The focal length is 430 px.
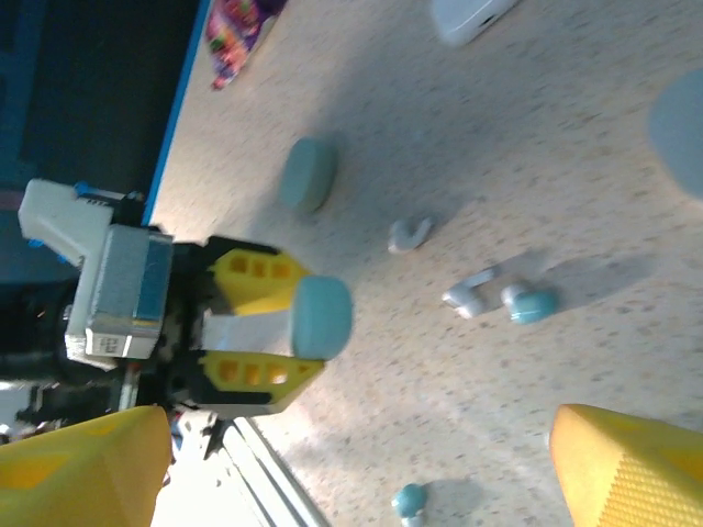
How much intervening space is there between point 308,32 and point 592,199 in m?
0.32

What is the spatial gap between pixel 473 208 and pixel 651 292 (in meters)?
0.10

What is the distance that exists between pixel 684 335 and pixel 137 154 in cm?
71.7

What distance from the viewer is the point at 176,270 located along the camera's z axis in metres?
0.22

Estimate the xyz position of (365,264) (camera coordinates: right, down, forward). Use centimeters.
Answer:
(0.9, -0.3, 32.0)

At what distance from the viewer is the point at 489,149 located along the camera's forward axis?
25.7 centimetres

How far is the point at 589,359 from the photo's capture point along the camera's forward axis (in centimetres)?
20.5

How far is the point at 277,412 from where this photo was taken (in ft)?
0.72

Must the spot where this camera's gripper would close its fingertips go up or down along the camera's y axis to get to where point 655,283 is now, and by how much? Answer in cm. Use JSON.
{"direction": "up", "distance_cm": 2.8}

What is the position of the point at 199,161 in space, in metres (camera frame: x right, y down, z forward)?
(-0.198, -0.137, 0.553)

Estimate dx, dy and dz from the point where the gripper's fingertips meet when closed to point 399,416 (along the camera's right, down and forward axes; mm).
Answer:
(29, 63, 188)

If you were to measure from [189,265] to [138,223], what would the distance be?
5.2 cm

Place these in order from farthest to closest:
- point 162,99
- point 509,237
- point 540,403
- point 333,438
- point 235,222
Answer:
point 162,99, point 235,222, point 333,438, point 509,237, point 540,403

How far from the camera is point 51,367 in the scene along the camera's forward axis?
0.20 m

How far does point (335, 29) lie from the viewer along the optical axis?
379 millimetres

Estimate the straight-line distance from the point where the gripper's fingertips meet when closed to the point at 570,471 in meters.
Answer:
0.04

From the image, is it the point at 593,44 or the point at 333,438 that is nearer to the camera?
the point at 593,44

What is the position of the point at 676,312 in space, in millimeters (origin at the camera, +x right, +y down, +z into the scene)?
(139, 19, 183)

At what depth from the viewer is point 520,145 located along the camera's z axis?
243 millimetres

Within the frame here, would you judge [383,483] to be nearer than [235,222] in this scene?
Yes

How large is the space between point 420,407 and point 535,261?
11.5 centimetres

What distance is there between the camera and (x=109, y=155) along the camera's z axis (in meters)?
0.65

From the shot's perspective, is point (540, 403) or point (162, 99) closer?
point (540, 403)

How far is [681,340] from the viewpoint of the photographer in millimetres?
181

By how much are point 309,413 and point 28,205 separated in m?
0.25

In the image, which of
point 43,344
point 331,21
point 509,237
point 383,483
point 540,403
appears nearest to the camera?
point 43,344

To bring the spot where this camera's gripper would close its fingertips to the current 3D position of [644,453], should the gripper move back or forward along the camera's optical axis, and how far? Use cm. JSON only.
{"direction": "back", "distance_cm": 2.6}
